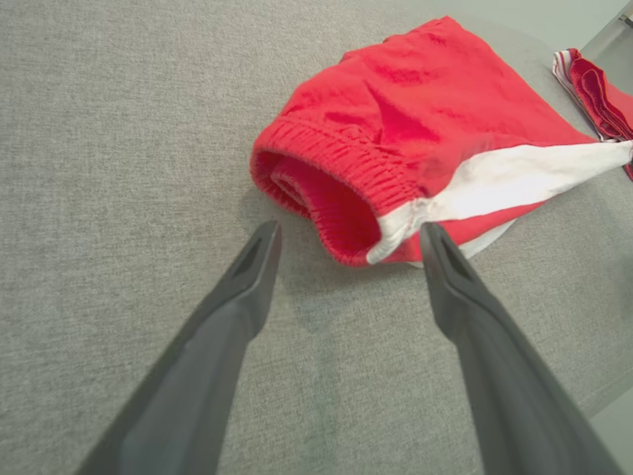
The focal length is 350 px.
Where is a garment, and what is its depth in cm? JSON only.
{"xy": [414, 138], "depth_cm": 21.4}
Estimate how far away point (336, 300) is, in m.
0.172
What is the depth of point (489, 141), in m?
0.227
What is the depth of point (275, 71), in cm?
23.1
